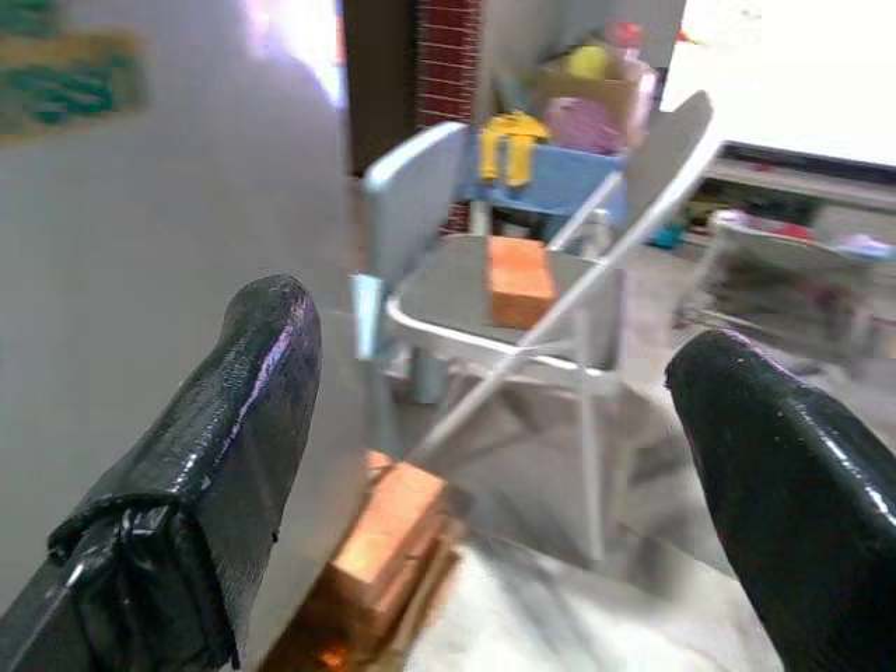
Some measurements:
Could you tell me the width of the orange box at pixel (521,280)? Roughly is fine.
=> 100 mm
